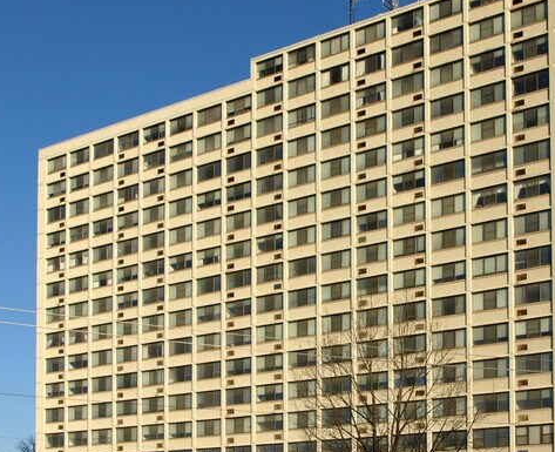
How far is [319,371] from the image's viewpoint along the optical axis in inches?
3010

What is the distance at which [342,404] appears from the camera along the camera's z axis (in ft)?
236

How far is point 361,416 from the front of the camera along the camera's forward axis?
5710cm

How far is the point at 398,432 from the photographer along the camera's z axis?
50867mm

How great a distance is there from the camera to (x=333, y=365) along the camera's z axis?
218 feet

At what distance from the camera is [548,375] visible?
3104 inches

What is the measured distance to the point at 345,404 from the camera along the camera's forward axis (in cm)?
6479

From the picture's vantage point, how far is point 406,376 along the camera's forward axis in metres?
77.1

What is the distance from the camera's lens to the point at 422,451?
69.7m
